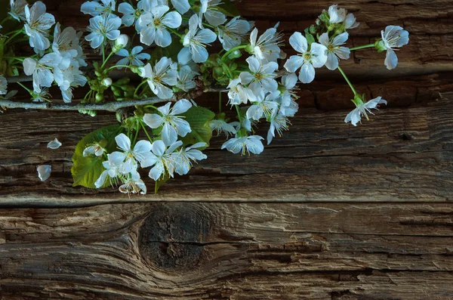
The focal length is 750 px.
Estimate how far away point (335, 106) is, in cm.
48.2
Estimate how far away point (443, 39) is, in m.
0.481
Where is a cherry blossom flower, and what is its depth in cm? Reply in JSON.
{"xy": [305, 57], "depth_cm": 41.1}
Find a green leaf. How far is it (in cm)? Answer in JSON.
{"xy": [92, 163], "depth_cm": 44.2}
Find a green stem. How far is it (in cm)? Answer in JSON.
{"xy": [347, 81], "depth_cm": 41.2}
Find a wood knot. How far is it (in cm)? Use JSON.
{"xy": [174, 236], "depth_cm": 47.1}
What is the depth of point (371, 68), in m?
0.482
